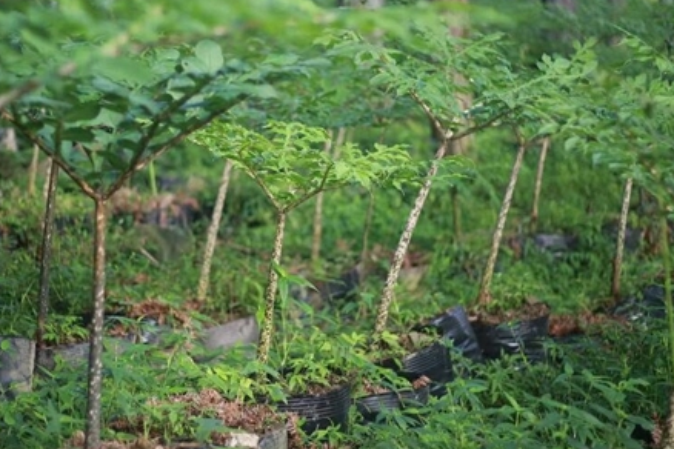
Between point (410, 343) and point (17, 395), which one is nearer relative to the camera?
point (17, 395)

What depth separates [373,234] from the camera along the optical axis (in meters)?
8.72

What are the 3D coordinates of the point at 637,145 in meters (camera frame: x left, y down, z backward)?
(-1.02, -0.27, -3.27)

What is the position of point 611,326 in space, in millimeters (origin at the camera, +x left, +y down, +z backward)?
(-1531, 570, -5412)

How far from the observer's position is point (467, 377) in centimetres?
500

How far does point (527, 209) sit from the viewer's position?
914 cm

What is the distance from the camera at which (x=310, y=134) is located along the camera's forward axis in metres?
4.08

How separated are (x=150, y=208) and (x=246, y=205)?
128 centimetres

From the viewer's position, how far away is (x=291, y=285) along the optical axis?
716 cm

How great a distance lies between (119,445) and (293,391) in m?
1.21

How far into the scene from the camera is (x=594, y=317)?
19.9ft

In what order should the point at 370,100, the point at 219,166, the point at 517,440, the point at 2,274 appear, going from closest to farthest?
the point at 517,440, the point at 2,274, the point at 370,100, the point at 219,166

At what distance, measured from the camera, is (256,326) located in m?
5.82

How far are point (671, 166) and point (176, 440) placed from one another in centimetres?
189

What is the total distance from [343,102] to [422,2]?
4.24m

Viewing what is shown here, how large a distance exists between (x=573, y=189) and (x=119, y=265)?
497cm

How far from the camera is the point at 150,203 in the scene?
323 inches

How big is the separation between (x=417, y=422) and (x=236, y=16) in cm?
240

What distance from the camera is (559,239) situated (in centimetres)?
824

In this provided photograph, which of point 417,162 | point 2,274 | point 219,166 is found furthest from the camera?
point 219,166

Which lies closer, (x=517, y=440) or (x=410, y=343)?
(x=517, y=440)

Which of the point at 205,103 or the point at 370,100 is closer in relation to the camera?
the point at 205,103

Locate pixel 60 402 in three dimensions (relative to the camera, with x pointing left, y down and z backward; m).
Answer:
(1.01, 0.65, -3.43)
